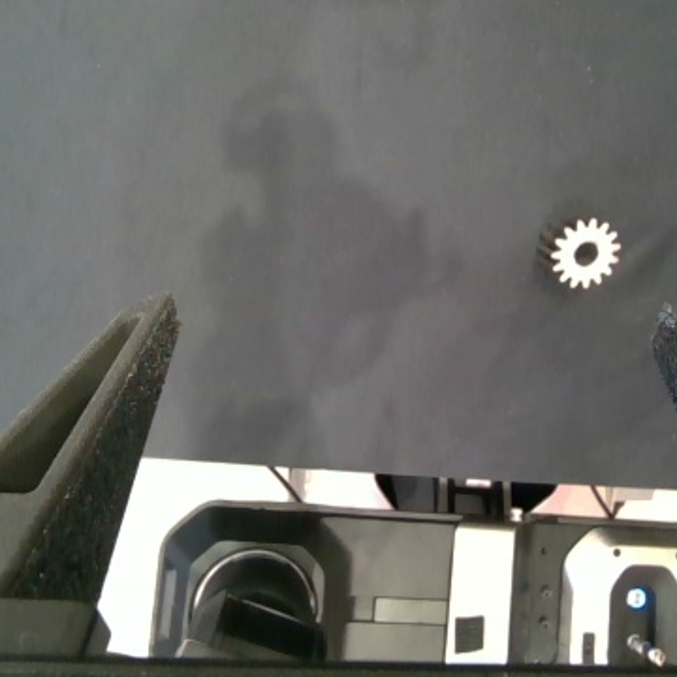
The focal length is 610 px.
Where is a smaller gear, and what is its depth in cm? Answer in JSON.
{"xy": [580, 247], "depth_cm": 37.2}
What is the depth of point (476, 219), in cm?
37.4
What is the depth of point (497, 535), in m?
0.509
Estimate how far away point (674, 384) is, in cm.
12.0
